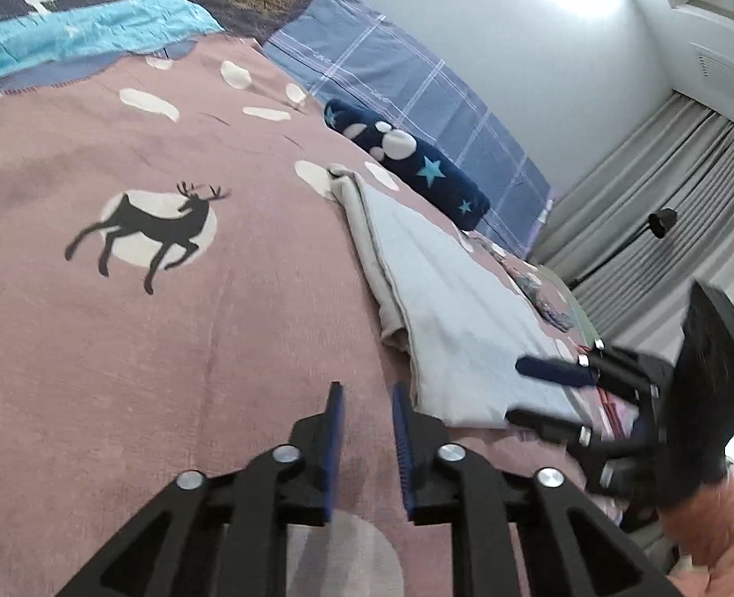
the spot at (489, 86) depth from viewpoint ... 1159 millimeters.
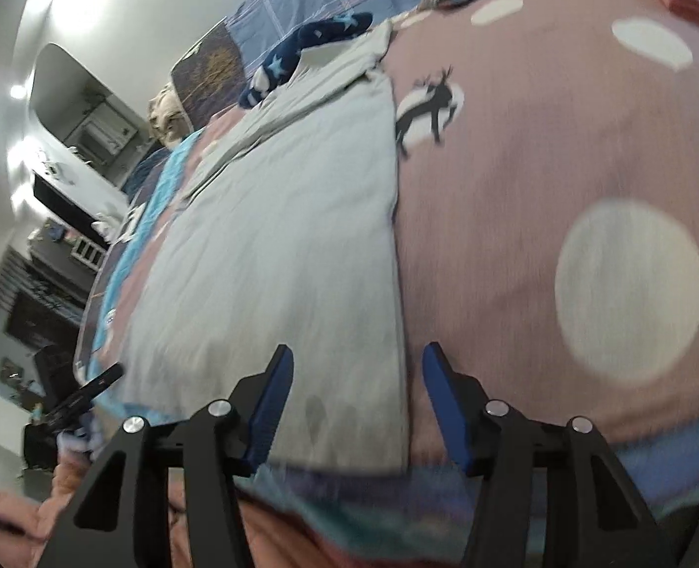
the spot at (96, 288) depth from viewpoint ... 773 millimeters.
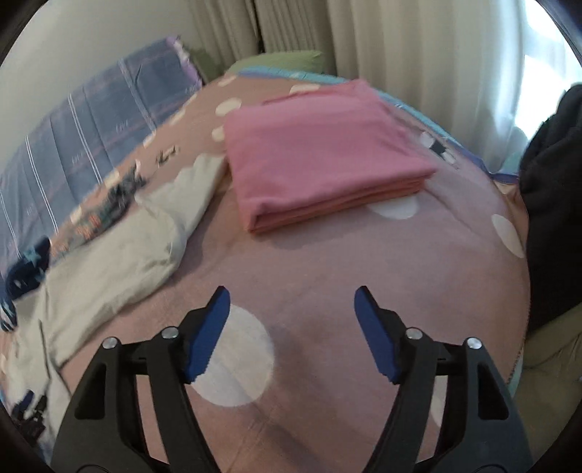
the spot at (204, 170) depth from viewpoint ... 244 millimeters.
